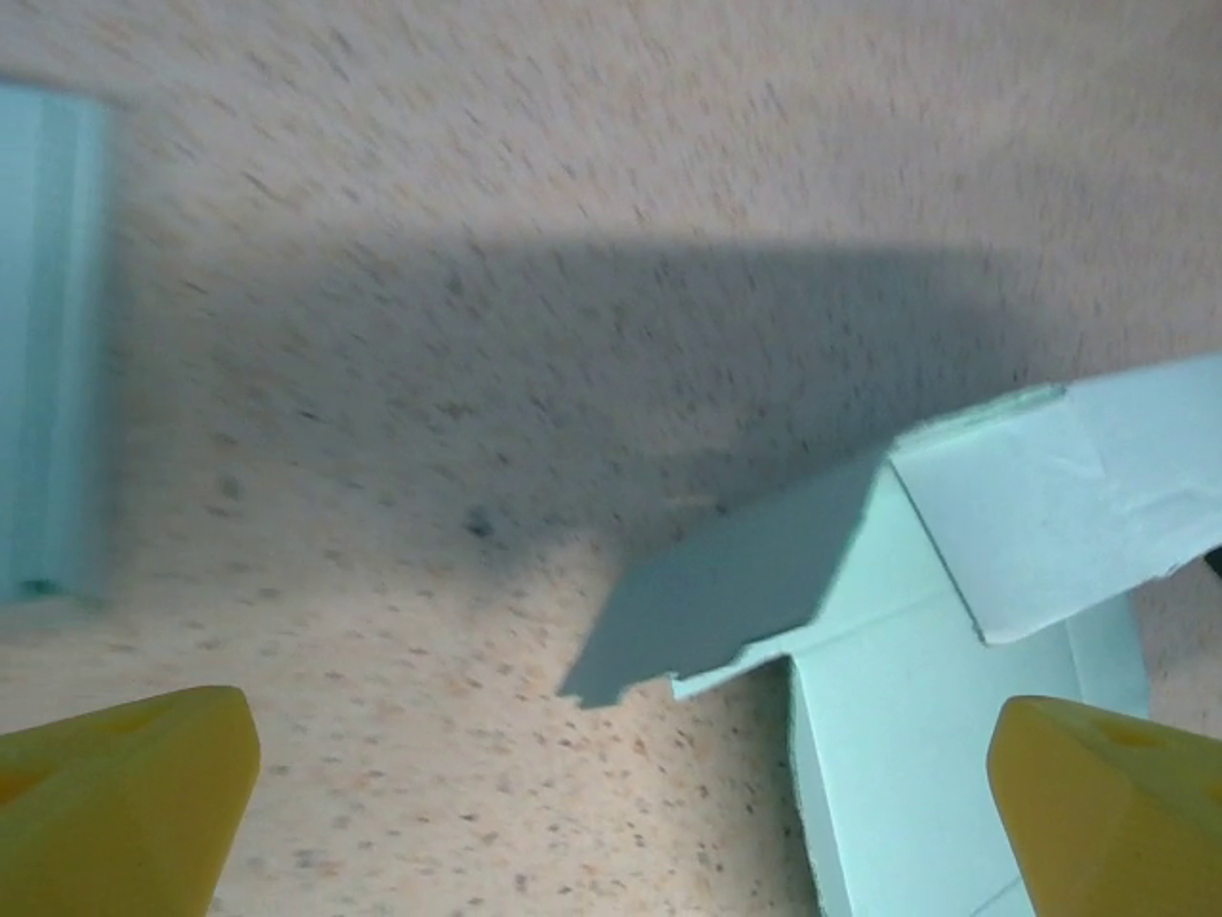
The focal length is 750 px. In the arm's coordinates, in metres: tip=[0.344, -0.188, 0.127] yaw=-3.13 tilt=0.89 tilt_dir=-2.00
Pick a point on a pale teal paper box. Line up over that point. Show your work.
Pale teal paper box: at (52, 132)
Going straight down, the gripper lands at: (418, 709)
Offset right in the image ~ -0.092 m
Offset up in the image ~ 0.109 m
Image right, in the arm's axes = (cos(yaw), sin(yaw)) = (cos(-3.13), sin(-3.13)) = (-1.000, -0.012)
Image up, in the arm's axes = (-sin(yaw), cos(yaw)) = (0.012, -1.000)
Move = offset right * image right + offset up * image up = -0.092 * (-1.000, -0.012) + 0.109 * (0.012, -1.000) = (0.093, -0.108) m
Target = tip + move = (0.344, -0.188) + (0.093, -0.108) = (0.437, -0.296) m
Distance to move = sqrt(0.093**2 + (-0.108)**2) = 0.143 m
Already lined up (within 0.02 m)? 0.143 >= 0.02, so no
